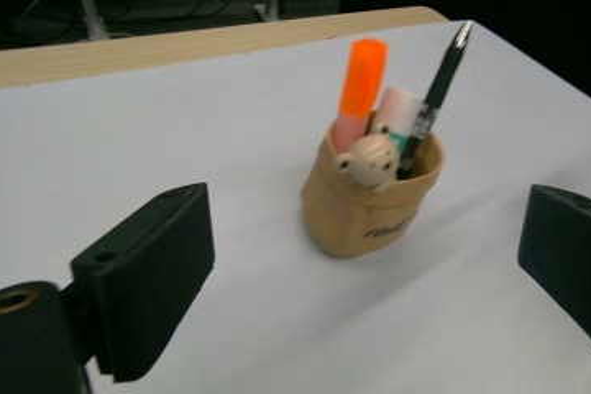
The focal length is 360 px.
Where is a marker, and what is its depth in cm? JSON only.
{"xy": [368, 51], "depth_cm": 18.7}
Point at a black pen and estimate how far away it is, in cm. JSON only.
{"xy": [455, 51], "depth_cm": 21.3}
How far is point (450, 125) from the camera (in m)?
0.380
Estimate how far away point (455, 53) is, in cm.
21.3
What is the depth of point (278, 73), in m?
0.384
